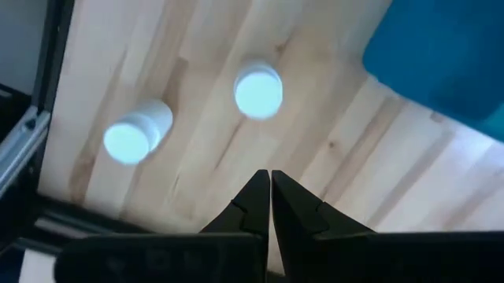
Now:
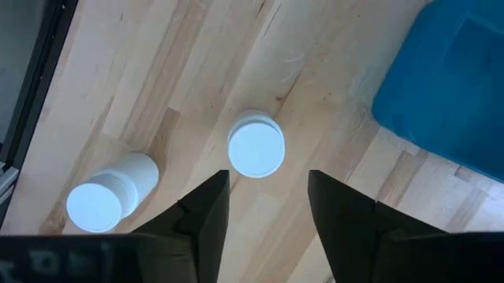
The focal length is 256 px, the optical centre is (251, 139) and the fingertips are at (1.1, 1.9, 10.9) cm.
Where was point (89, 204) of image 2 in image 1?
[123, 141]
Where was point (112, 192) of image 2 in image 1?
[141, 131]
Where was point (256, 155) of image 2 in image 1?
[259, 100]
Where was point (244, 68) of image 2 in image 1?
[246, 21]
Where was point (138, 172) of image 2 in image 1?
[157, 115]
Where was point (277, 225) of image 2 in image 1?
[276, 159]
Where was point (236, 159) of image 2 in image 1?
[243, 104]
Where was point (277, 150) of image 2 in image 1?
[276, 96]
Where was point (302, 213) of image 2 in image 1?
[298, 148]
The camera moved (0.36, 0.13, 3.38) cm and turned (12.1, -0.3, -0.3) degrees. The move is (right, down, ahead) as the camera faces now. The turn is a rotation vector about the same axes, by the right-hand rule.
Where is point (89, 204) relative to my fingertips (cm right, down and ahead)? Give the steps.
In image 1: (123, 141)
Lens distortion: small
With the camera's turn undone = (123, 141) rotated by (-12.1, 0.3, 0.3) degrees = (121, 195)
Shift in x = 121 − 89 = 32 px
Pixels from centre = 121 − 251 = -130 px
Depth = (focal length × move right − pixels from centre × move ahead) / shift = (256 × 0.36 − (-130) × 3.38) / 32 = (92.16 − (-439.4)) / 32 = 531.56 / 32 = 16.6 cm
Right of the camera = (x − centre x) × depth / focal length = (89 − 251) × 16.6 / 256 = -10.5 cm
Down from the camera = (y − centre y) × depth / focal length = (204 − 139) × 16.6 / 256 = 4.2 cm
Offset = (right, down, depth) − fingertips = (-10.5, 4.2, 16.6) − (1.1, 1.9, 10.9) = (-11.6, 2.3, 5.7) cm
Between the fingers? no
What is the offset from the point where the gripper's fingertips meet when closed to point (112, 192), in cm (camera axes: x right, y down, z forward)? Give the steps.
In image 1: (141, 131)
Lens distortion: small
With the camera's turn undone = (141, 131) rotated by (-12.1, 0.3, 0.3) degrees = (141, 185)
Shift in x = 141 − 112 = 29 px
Pixels from centre = 141 − 251 = -110 px
Depth = (focal length × move right − pixels from centre × move ahead) / shift = (256 × 0.36 − (-110) × 3.38) / 29 = (92.16 − (-371.8)) / 29 = 463.96 / 29 = 16.0 cm
Right of the camera = (x − centre x) × depth / focal length = (112 − 251) × 16.0 / 256 = -8.7 cm
Down from the camera = (y − centre y) × depth / focal length = (192 − 139) × 16.0 / 256 = 3.3 cm
Offset = (right, down, depth) − fingertips = (-8.7, 3.3, 16.0) − (1.1, 1.9, 10.9) = (-9.8, 1.4, 5.1) cm
Between the fingers? no
